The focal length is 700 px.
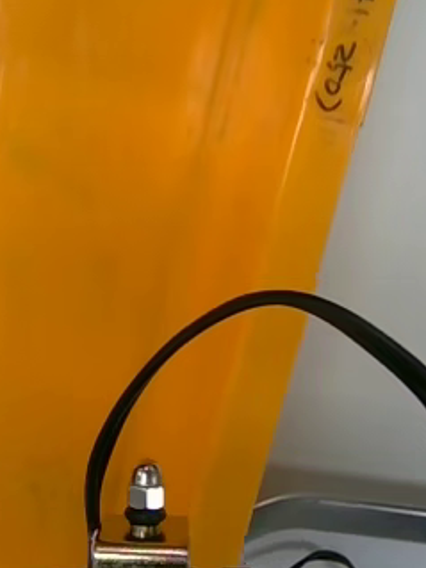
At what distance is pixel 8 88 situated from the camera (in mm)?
204

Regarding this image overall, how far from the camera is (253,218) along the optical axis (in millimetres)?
175

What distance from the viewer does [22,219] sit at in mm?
213

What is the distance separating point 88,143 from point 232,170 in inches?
1.88

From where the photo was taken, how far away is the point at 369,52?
0.16 metres

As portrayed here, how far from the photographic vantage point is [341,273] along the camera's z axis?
0.815ft

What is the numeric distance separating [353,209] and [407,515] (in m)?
0.10

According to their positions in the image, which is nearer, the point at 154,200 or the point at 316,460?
the point at 154,200

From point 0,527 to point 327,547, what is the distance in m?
0.12

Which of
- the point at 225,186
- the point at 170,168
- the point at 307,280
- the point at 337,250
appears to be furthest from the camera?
the point at 337,250

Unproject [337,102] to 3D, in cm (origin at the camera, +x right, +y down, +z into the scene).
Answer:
(2.8, -4.2, 16.3)

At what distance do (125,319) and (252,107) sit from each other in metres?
0.08

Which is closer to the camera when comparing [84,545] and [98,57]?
[98,57]

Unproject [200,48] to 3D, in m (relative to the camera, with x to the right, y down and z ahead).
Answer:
(-0.004, -0.073, 0.217)

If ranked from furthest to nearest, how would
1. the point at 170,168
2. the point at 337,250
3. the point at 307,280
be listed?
the point at 337,250
the point at 170,168
the point at 307,280

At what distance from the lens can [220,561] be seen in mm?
181

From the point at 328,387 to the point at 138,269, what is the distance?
0.08 m

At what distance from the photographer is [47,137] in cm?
21.0

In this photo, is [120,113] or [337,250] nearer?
[120,113]

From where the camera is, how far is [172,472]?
196 mm

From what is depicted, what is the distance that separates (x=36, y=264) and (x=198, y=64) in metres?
0.08

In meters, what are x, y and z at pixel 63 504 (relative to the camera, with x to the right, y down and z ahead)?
(-0.051, 0.075, 0.236)

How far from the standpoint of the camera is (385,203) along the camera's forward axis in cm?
24.8
